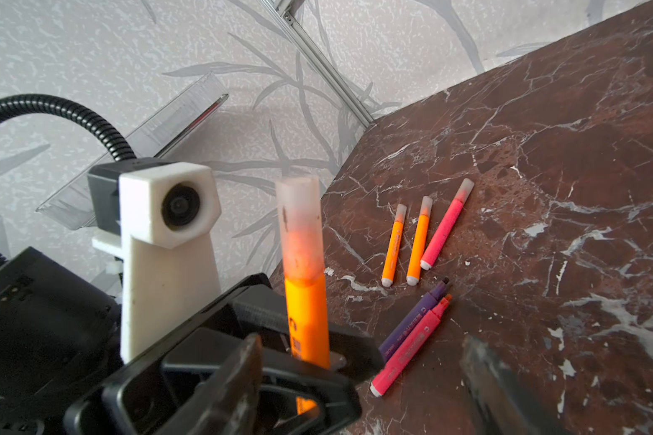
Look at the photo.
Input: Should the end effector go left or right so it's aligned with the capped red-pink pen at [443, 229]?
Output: Right.
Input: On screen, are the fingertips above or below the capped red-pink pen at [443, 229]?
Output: Below.
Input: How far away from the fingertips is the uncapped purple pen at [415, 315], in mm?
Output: 243 mm.
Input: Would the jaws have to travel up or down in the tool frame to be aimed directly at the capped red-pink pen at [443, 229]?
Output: Down.
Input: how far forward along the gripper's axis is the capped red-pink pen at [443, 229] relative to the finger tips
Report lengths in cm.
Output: 24.2 cm.
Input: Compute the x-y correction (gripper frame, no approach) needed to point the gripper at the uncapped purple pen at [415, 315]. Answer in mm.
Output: Right: 66 mm, then down: 173 mm.
